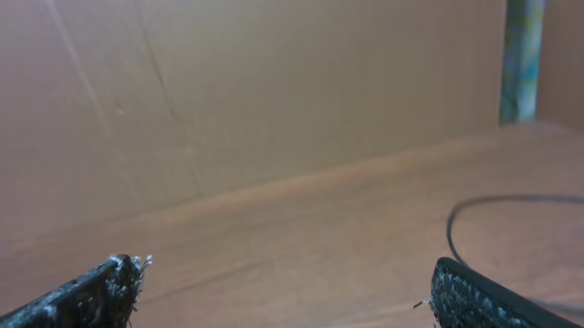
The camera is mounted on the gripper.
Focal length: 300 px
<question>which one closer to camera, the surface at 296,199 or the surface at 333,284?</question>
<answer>surface at 333,284</answer>
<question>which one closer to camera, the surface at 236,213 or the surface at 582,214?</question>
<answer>surface at 582,214</answer>
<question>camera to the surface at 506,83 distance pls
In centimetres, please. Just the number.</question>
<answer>61.3</answer>
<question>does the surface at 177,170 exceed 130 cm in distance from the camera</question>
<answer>no</answer>
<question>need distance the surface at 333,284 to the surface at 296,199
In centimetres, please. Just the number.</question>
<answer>21.8</answer>
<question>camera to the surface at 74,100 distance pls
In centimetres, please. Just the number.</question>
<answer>56.3</answer>
